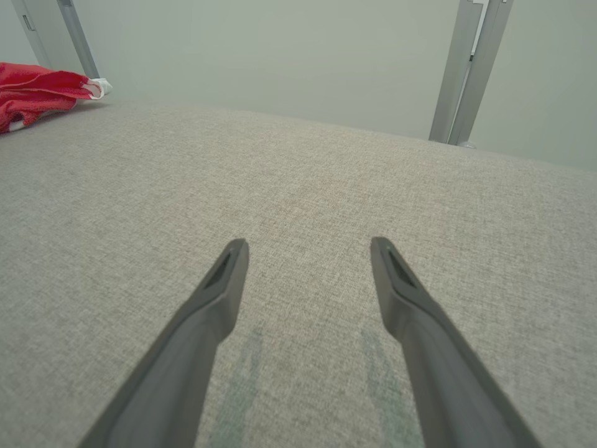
### Where along the depth axis is pixel (199, 72), counting from the camera, in inches?
29.6

### How far is it from pixel (199, 72) over to pixel (171, 358), in inches?
32.5

### In this photo, does pixel (130, 140) lie less than 22 inches from the point the shot was taken from?
yes

